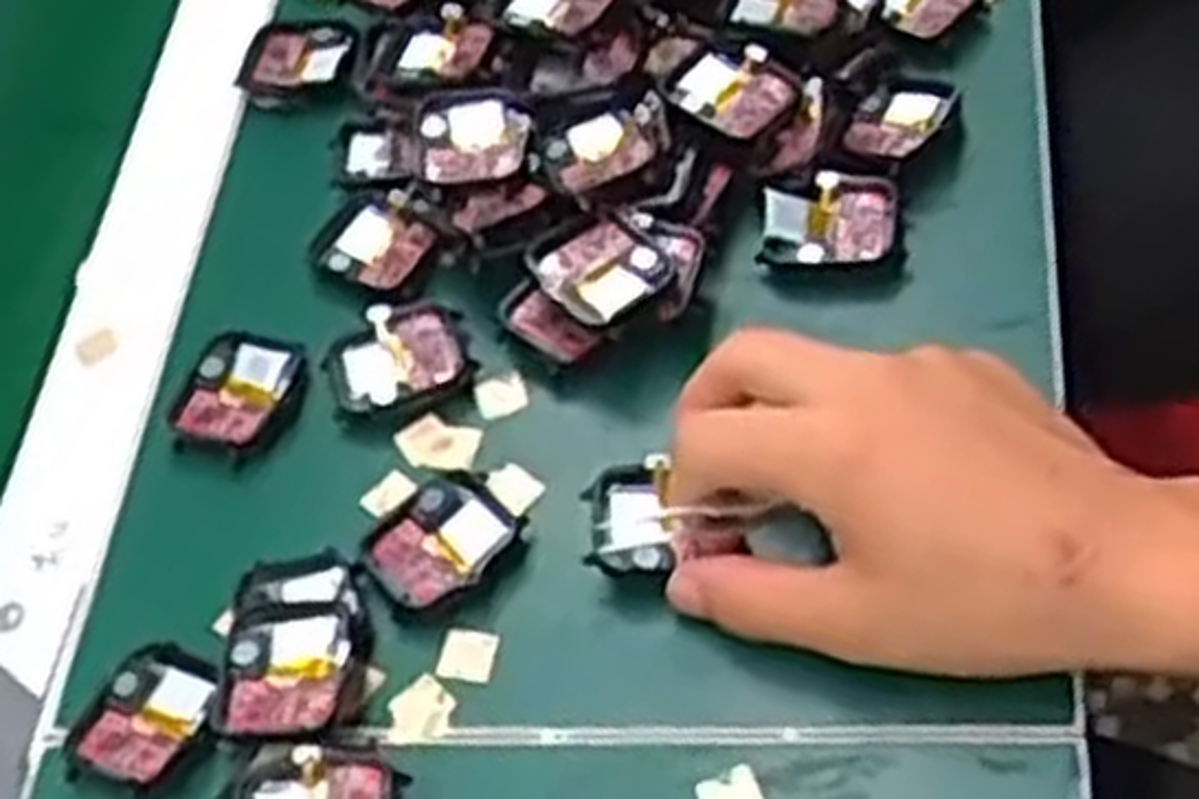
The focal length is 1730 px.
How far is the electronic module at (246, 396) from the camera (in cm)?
56.7
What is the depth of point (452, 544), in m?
0.518
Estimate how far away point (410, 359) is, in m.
0.565
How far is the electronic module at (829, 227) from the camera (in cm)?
57.0
